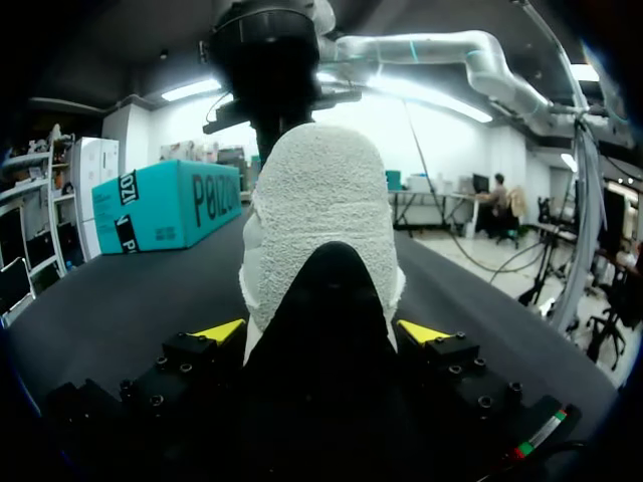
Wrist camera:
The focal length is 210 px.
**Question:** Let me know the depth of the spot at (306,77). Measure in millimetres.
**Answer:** 122

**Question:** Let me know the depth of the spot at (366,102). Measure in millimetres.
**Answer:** 2800

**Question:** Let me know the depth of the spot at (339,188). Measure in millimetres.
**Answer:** 90

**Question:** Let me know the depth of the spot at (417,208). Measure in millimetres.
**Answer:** 3369

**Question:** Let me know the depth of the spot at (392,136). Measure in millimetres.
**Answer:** 2992

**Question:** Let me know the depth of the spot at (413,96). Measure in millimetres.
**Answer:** 2788

